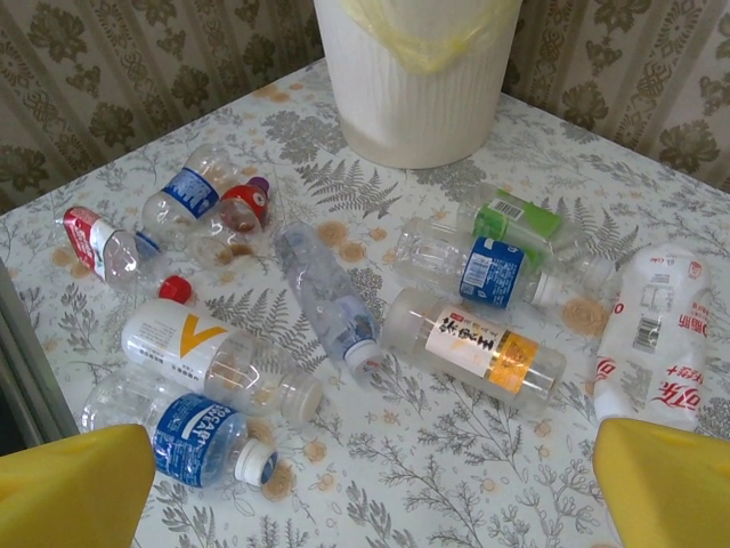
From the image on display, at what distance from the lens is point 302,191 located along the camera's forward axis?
58.6cm

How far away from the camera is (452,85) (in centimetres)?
48.9

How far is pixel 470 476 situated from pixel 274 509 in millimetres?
160

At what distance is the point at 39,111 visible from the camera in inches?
24.25

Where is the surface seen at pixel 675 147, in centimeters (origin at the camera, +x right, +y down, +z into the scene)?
(39.4, -16.1, 56.4)

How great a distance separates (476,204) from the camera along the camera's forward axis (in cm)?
46.9

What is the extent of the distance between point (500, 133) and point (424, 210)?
0.621 feet

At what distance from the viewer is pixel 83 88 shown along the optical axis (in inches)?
25.15

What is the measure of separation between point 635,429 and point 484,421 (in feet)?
1.059

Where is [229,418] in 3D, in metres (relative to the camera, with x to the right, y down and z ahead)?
(-0.109, 0.114, 0.349)

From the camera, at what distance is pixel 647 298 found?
1.327 ft

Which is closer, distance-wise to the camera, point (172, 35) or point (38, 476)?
point (38, 476)

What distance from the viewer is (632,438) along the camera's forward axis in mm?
81

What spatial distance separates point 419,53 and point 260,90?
395 mm

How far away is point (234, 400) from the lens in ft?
1.211

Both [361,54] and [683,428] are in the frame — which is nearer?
[683,428]

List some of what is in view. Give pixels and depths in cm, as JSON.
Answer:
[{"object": "blue-labelled bottle", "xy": [194, 440], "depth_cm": 33.0}, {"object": "orange-labelled bottle", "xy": [473, 348], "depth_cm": 36.8}]

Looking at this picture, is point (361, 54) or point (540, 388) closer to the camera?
point (540, 388)
